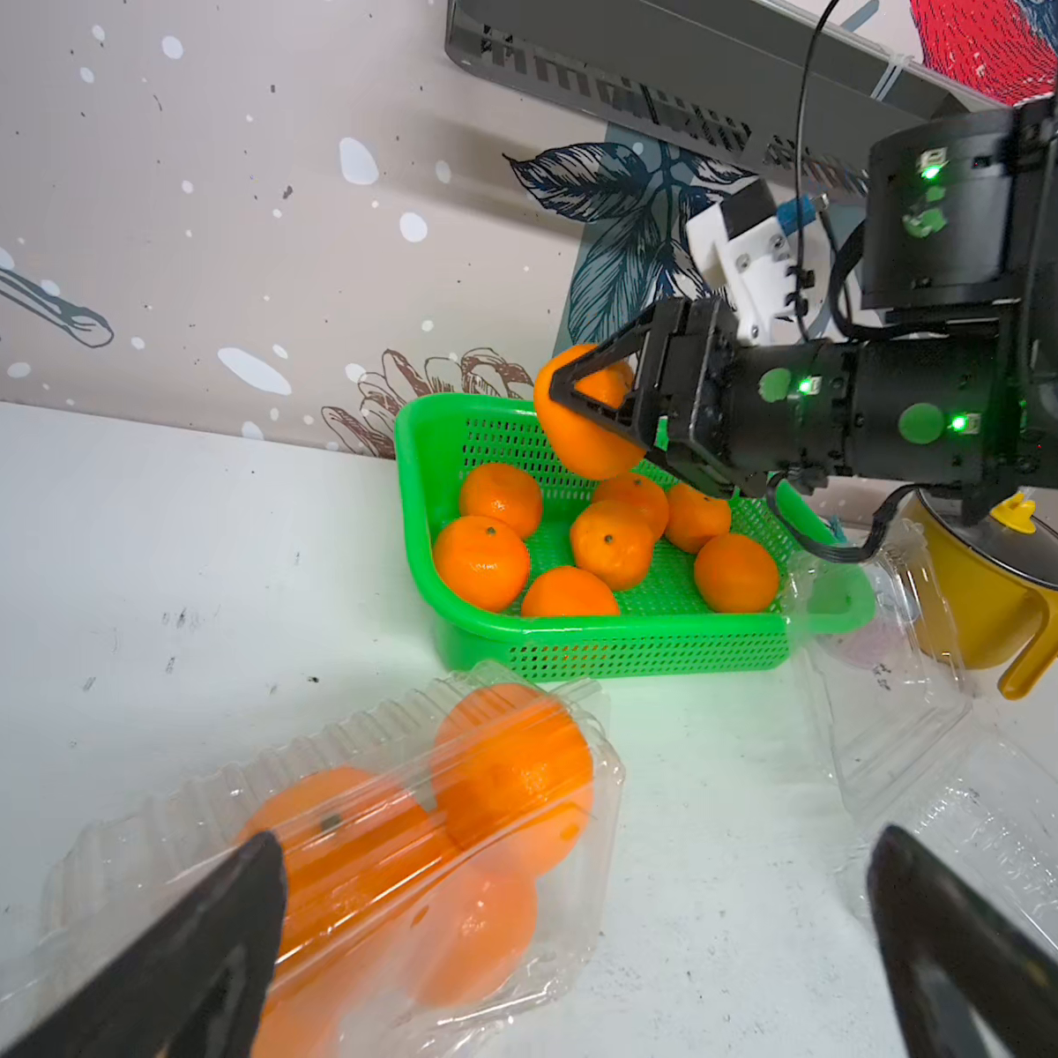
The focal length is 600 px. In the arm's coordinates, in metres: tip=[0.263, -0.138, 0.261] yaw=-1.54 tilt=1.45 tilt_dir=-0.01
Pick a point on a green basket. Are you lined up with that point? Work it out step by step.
Green basket: pixel (607, 640)
Going straight down, the gripper lands: below the picture
Error right in the picture ≈ 0.082 m
Error up in the picture ≈ 0.242 m
Picture right, in the arm's axes = (cos(yaw), sin(yaw)) = (cos(-1.54), sin(-1.54)) = (0.031, -1.000)
Picture up, in the arm's axes = (-sin(yaw), cos(yaw)) = (1.000, 0.031)
Move = error right × picture right + error up × picture up = 0.082 × (0.031, -1.000) + 0.242 × (1.000, 0.031) = (0.245, -0.074) m
New position = tip + move = (0.263, -0.138) + (0.245, -0.074) = (0.508, -0.212) m
Distance to move = √(0.245² + (-0.074)²) = 0.256 m
Lined up (within 0.02 m)? 0.256 ≥ 0.02, so no
